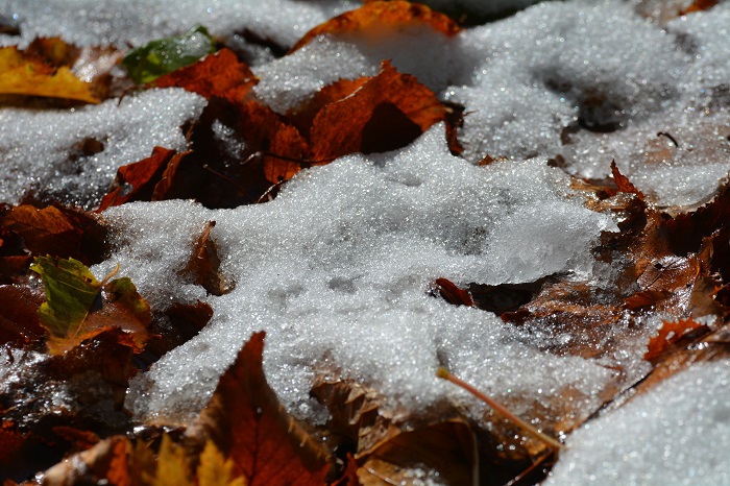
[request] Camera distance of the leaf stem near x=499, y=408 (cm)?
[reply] 35.2
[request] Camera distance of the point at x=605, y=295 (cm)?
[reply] 40.6
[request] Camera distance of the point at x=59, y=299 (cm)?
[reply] 39.8
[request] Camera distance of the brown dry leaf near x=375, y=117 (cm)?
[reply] 47.2
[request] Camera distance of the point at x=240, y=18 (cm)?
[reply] 59.0
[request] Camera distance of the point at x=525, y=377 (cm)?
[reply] 36.9
